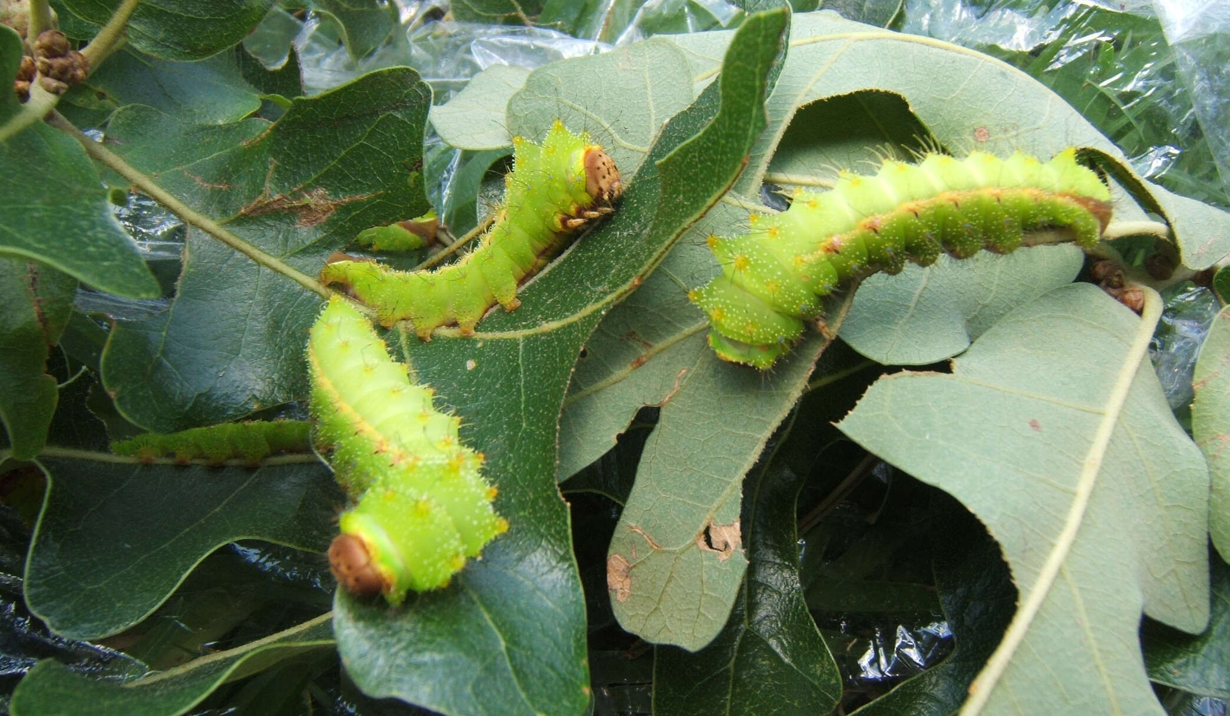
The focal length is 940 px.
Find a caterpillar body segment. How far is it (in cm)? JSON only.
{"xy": [885, 238], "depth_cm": 11.2}
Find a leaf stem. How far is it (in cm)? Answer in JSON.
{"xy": [182, 207], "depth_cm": 11.9}
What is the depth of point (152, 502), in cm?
11.9
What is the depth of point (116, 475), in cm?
12.0
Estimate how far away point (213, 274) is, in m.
0.118
